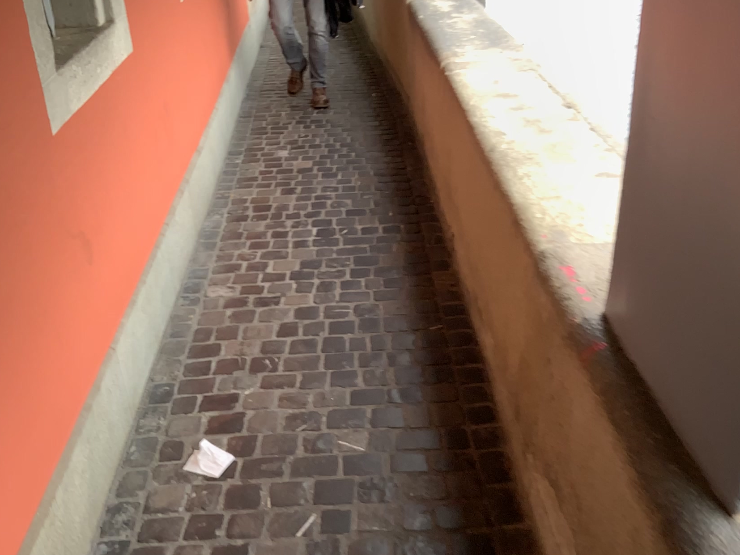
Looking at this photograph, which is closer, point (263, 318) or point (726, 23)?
point (726, 23)

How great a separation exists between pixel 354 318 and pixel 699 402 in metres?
1.68

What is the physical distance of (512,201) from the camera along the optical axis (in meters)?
1.82

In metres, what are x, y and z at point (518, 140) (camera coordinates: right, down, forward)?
(0.45, -0.42, 2.17)

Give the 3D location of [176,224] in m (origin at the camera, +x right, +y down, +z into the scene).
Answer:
(-0.78, -0.21, 2.91)

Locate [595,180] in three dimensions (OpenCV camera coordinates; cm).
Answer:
(60, -26, 189)

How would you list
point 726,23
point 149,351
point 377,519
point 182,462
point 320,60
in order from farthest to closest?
point 320,60 > point 149,351 > point 182,462 > point 377,519 > point 726,23

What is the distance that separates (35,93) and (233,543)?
1.12 metres

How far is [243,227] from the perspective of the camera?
10.8 ft

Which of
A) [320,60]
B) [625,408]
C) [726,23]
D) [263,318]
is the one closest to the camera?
[726,23]

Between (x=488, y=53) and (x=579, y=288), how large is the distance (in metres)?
2.05

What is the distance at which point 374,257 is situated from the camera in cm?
296

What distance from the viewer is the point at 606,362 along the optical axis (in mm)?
1210

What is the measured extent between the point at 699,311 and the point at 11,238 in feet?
4.14

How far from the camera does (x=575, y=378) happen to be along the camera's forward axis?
1263 mm

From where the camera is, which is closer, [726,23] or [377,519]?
[726,23]

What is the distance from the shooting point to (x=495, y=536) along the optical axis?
169cm

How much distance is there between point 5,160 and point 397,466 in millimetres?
1182

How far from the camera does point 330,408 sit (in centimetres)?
212

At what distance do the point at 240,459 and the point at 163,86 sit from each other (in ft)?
5.23

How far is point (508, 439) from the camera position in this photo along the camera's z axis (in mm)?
1924

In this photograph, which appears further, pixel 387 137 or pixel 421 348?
pixel 387 137

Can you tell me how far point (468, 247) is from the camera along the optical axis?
2.37 metres
